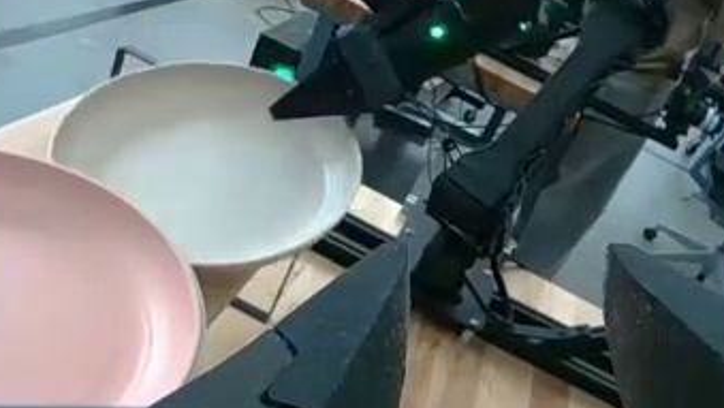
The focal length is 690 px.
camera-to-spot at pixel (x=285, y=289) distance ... 714 mm
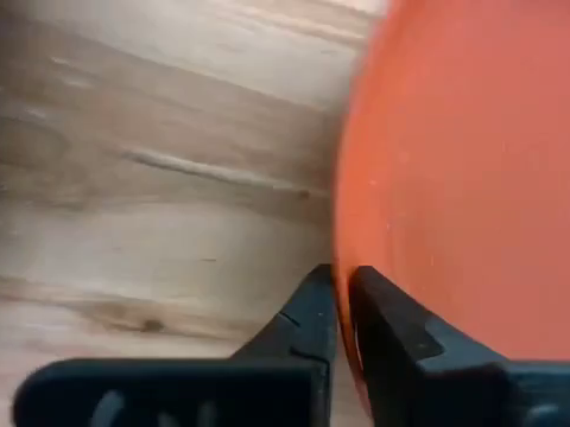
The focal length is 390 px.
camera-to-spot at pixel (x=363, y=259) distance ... 105 mm
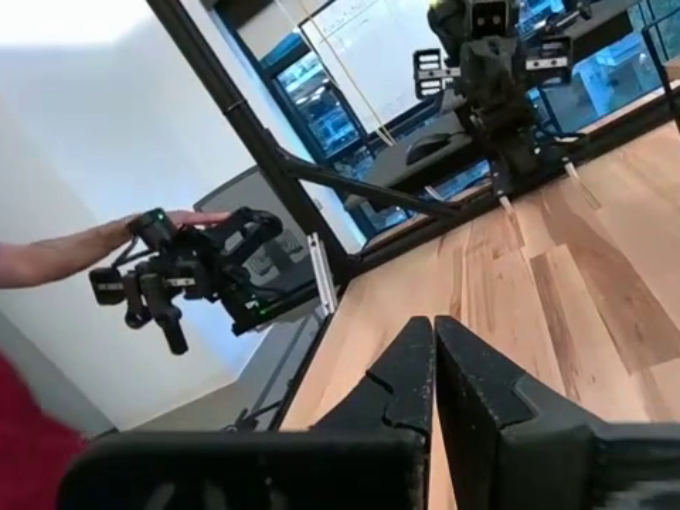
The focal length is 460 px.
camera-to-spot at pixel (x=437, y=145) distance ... 1067 mm
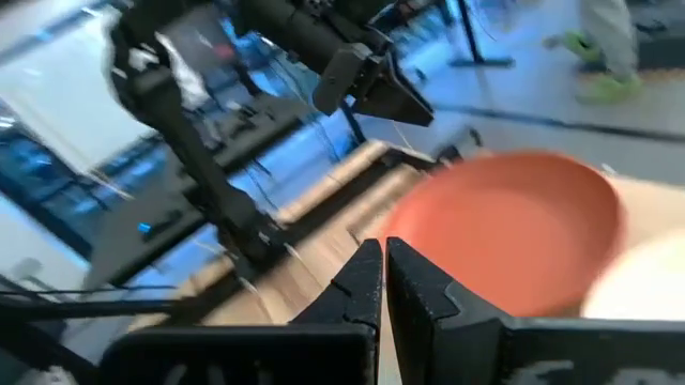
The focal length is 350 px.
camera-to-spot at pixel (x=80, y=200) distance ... 2871 mm
